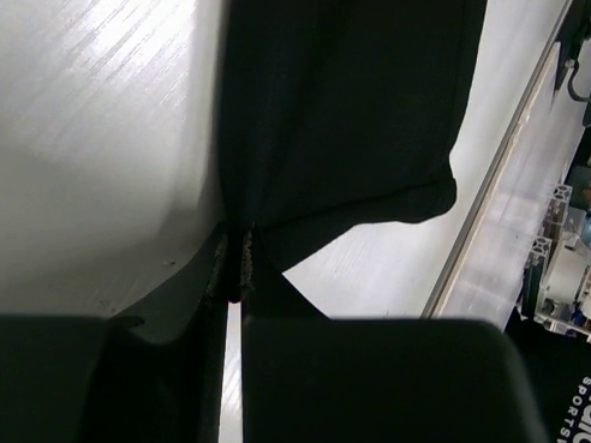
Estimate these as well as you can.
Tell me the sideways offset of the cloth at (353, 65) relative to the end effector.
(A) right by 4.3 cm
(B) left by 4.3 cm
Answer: (A)
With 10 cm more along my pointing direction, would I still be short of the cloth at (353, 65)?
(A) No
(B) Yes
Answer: (A)
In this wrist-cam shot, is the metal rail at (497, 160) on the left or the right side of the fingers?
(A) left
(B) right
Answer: (B)
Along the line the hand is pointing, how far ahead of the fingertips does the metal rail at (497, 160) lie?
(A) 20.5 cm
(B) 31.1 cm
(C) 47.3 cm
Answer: (A)
